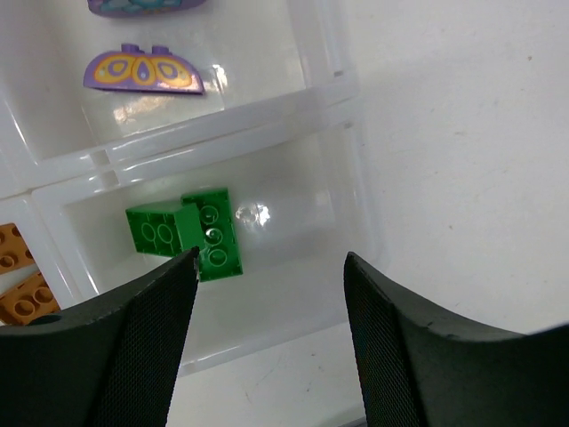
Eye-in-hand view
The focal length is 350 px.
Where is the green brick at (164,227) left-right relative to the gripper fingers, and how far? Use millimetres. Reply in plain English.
The left/right gap between the gripper fingers and the green brick at (164,227) measures 70 mm left.

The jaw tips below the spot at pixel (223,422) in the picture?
No.

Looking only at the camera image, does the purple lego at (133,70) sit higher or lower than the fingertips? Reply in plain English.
In the camera image, the purple lego at (133,70) appears higher than the fingertips.

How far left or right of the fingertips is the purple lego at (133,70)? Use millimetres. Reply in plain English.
With respect to the gripper tips, the lateral displacement of the purple lego at (133,70) is 75 mm left.

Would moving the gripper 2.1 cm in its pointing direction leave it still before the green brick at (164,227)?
yes

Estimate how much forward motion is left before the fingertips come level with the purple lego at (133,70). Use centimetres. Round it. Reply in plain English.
Along the tool axis, the purple lego at (133,70) sits beyond the tool tip by 9 cm.

